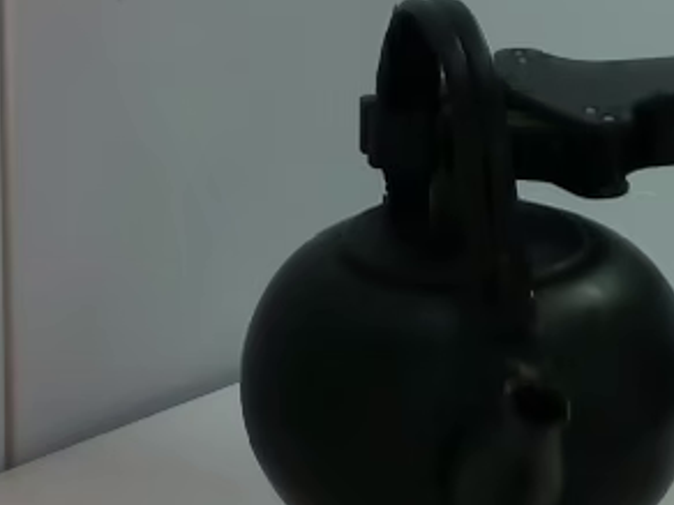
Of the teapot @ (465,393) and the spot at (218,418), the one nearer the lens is the teapot @ (465,393).
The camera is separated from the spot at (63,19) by 64.1 centimeters.
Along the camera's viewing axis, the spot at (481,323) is 34.9 centimeters out.
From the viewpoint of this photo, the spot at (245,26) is 75.8 centimeters away.
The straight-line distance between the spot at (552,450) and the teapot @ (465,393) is 2.5 centimeters.
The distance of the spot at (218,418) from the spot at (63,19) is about 21.3 centimeters.
